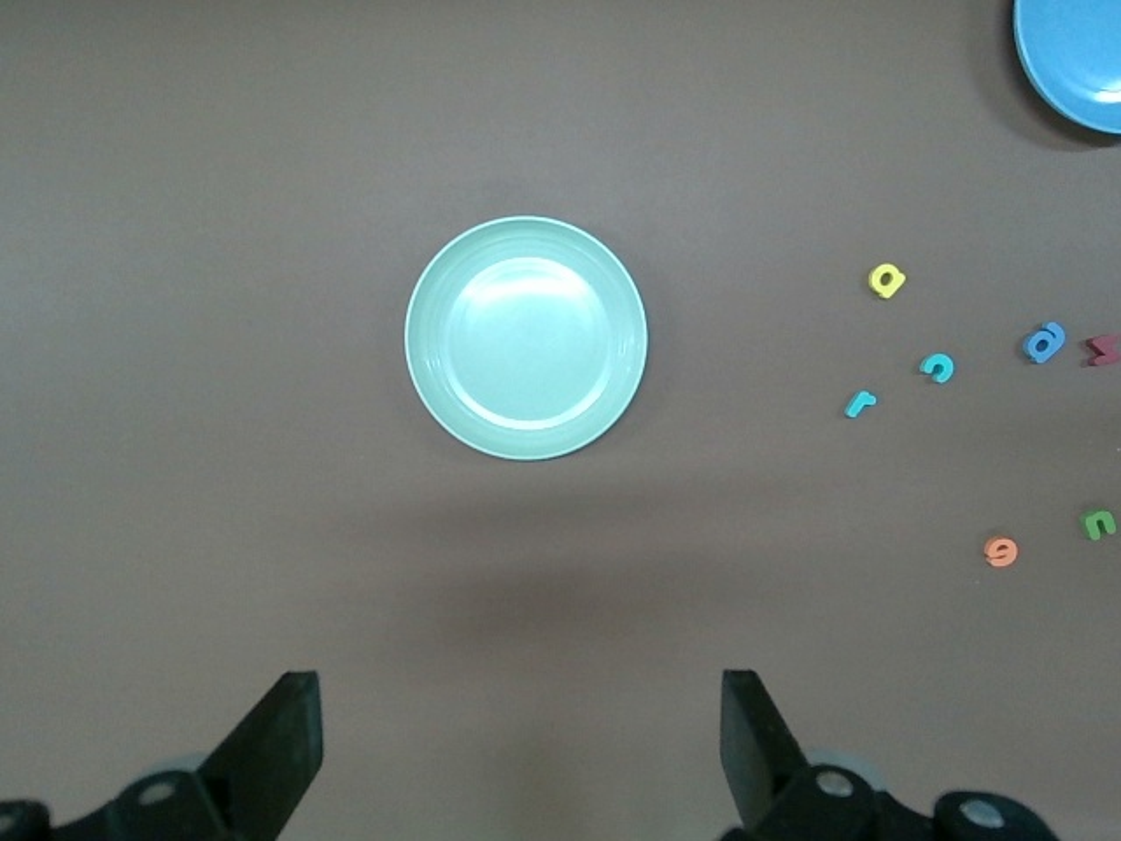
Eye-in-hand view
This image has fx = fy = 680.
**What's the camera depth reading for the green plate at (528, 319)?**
57cm

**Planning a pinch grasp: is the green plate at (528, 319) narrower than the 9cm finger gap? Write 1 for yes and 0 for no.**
0

